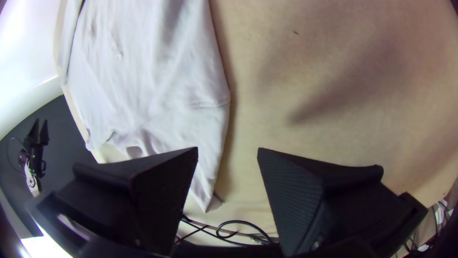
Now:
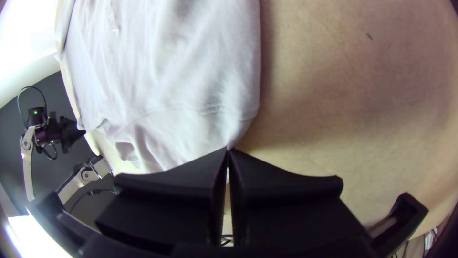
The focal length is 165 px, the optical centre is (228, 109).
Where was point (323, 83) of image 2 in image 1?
[267, 74]
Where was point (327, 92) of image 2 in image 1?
[272, 80]
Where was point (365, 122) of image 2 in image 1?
[310, 97]
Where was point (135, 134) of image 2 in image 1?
[142, 137]
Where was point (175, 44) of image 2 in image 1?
[166, 62]
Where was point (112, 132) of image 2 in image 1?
[122, 140]
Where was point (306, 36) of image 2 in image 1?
[248, 44]
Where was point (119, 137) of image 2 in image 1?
[129, 142]
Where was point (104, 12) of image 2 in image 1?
[106, 41]
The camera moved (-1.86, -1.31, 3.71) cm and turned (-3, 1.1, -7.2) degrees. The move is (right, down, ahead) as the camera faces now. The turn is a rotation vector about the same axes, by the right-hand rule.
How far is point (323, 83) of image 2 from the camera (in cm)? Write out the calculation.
In image 1: (267, 74)
Lens distortion: too large to triangulate
Estimated depth ~ 6.9 cm
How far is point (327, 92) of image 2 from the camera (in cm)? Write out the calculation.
In image 1: (272, 80)
Lens distortion: too large to triangulate
Estimated depth ~ 7.0 cm
